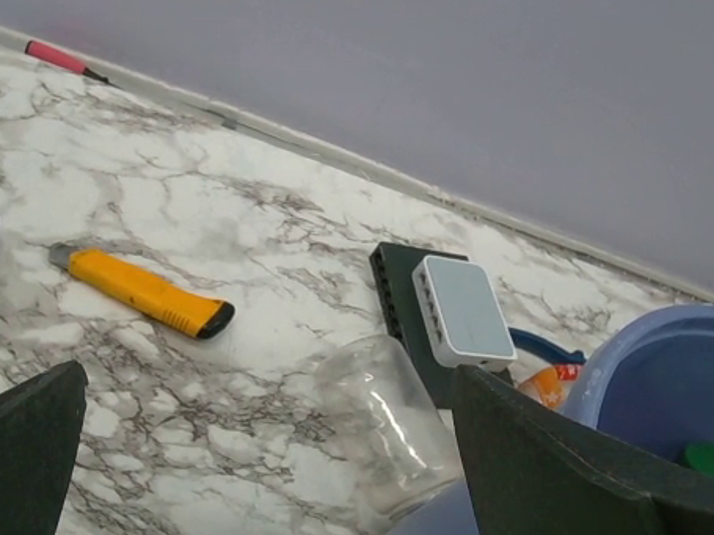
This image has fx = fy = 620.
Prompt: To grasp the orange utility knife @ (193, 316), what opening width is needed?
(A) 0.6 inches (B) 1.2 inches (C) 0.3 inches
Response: (B)

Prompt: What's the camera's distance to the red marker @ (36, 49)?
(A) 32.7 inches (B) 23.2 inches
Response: (B)

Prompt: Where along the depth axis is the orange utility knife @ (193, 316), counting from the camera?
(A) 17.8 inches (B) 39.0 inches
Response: (A)

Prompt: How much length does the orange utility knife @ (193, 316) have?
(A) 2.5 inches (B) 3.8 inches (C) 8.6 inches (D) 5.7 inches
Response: (D)

